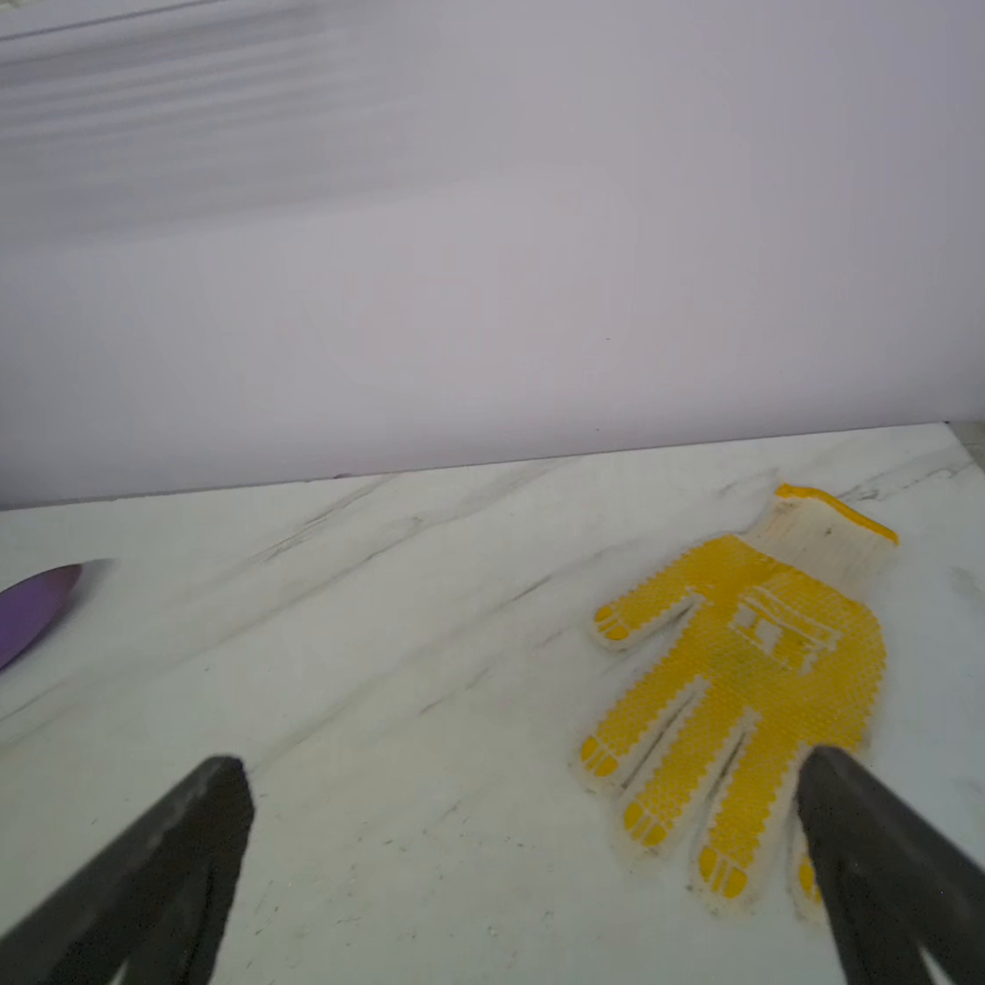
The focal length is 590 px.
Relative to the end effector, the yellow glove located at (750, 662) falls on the right.
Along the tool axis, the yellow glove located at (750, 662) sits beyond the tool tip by 17.8 centimetres.
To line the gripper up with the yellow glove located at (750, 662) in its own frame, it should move 12.6 centimetres to the right and 15.2 centimetres down.
